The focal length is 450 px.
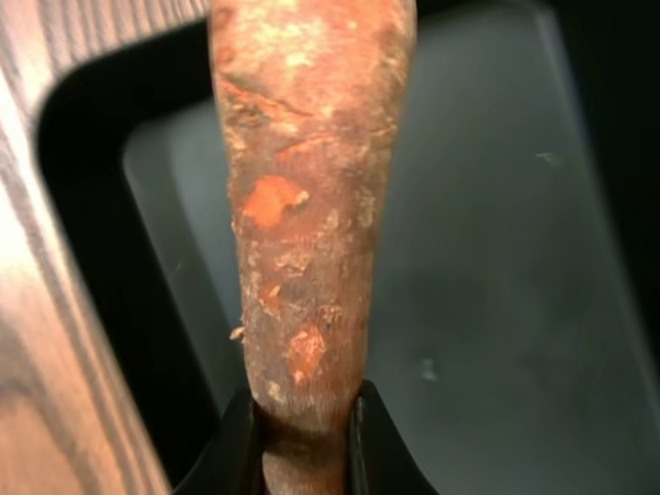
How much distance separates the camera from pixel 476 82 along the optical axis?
0.554 feet

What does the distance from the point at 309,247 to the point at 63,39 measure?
147 mm

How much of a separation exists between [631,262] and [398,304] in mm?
89

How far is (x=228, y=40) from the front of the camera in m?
0.065

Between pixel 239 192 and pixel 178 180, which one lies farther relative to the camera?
pixel 178 180

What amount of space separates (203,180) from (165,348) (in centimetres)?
6.2

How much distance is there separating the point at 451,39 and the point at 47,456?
222mm

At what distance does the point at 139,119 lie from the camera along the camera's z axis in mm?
158

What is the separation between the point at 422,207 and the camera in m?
0.171

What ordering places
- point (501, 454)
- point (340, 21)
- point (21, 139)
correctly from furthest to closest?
point (501, 454) > point (21, 139) > point (340, 21)

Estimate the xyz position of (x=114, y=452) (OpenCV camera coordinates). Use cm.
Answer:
(-8.5, 8.1, 17.2)

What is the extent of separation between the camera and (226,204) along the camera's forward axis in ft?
0.541

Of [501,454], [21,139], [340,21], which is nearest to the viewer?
[340,21]

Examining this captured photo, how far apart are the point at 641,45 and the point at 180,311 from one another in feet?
0.588

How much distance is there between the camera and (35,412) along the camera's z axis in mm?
168

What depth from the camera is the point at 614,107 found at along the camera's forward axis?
6.32 inches

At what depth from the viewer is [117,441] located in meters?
0.172

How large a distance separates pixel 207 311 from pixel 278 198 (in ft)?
0.362

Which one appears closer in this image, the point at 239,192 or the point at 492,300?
the point at 239,192

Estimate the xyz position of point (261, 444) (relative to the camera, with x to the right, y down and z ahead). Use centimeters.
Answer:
(-1.2, 3.5, 7.8)

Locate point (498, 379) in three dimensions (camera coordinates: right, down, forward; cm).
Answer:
(6.6, 5.2, 17.9)

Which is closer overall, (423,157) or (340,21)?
(340,21)

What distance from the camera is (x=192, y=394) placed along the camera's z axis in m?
0.163
